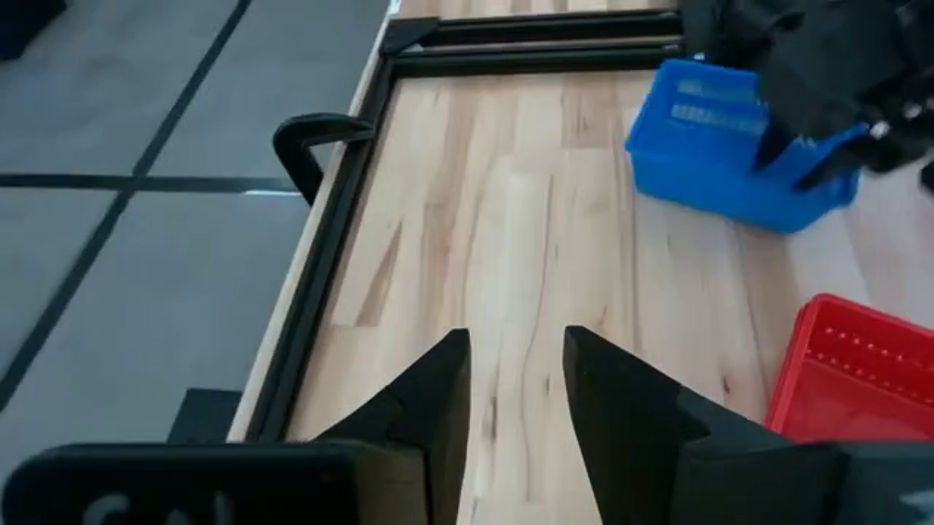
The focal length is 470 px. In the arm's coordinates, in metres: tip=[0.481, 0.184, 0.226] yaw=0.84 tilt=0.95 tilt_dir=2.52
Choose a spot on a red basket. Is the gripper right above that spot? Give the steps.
Red basket: pixel (854, 388)
Going straight down, the gripper lands at: (542, 499)
Error right in the picture ≈ 0.198 m
Error up in the picture ≈ 0.056 m
Picture right, in the arm's axes = (cos(yaw), sin(yaw)) = (cos(0.84), sin(0.84)) = (0.667, 0.745)
Picture up, in the arm's axes = (-sin(yaw), cos(yaw)) = (-0.745, 0.667)
Move = error right × picture right + error up × picture up = 0.198 × (0.667, 0.745) + 0.056 × (-0.745, 0.667) = (0.090, 0.185) m
Target = tip + move = (0.481, 0.184) + (0.090, 0.185) = (0.571, 0.369) m
Length of the move = √(0.090² + 0.185²) = 0.206 m
Lined up (within 0.02 m)? 0.206 ≥ 0.02, so no
